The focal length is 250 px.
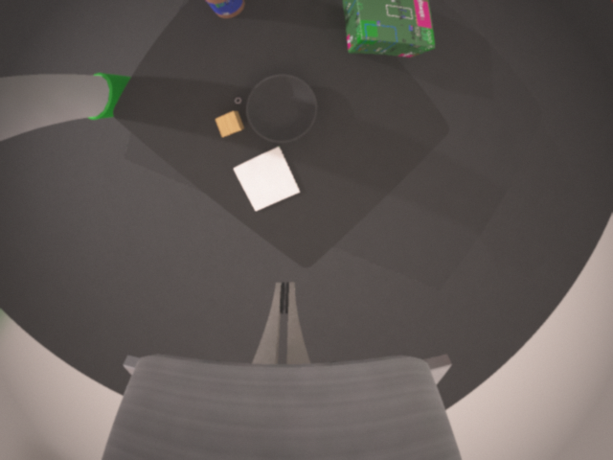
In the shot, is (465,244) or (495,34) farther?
(495,34)

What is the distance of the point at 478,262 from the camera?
164.4 centimetres

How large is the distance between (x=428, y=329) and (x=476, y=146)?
6.720ft

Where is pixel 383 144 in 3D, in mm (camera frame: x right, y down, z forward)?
(131, -146, 388)

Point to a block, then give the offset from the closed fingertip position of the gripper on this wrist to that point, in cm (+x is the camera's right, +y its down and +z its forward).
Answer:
[229,124], offset (-10.4, -18.7, 20.4)

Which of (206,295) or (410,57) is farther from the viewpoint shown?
(206,295)

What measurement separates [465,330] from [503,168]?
2357 millimetres

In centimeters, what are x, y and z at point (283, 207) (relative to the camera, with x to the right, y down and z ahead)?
(-3.9, -3.9, 42.9)

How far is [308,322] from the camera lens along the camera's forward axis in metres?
1.774

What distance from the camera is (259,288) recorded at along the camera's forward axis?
1.604 meters

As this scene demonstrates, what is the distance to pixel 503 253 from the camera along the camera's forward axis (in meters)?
1.634

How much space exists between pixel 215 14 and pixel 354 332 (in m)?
2.051

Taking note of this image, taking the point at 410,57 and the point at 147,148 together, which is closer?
the point at 410,57

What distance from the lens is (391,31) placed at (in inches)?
9.39

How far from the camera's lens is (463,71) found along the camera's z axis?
0.325 m

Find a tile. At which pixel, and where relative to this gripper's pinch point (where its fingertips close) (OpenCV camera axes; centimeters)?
(266, 178), offset (-5.5, -11.4, 27.0)

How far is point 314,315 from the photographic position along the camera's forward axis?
5.722 feet

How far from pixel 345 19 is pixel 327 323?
183.5cm

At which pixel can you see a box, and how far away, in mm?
(389, 27), 236 mm

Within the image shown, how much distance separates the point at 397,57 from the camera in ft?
1.052
